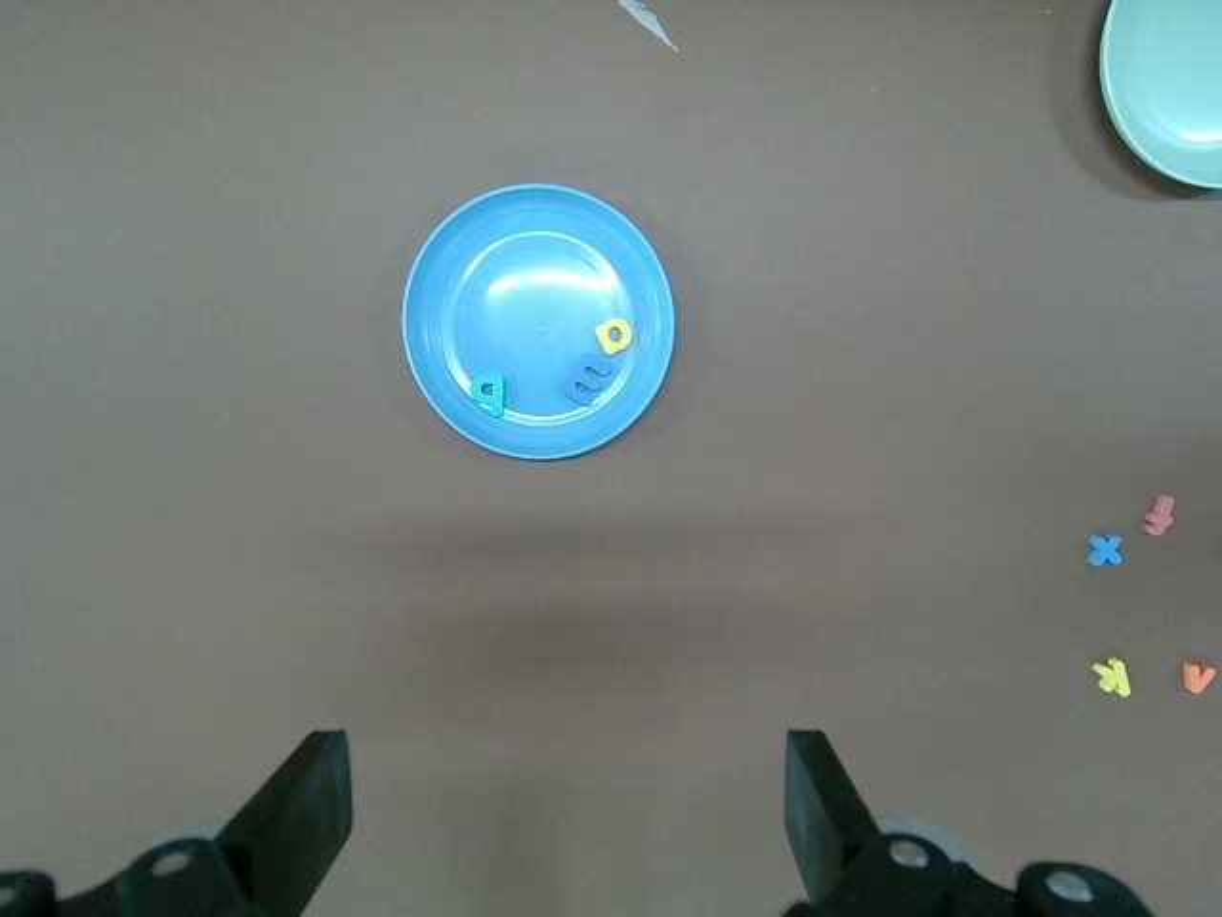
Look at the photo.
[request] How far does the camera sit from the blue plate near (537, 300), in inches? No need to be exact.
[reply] 22 in
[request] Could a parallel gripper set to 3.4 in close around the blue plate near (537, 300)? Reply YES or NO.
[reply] NO
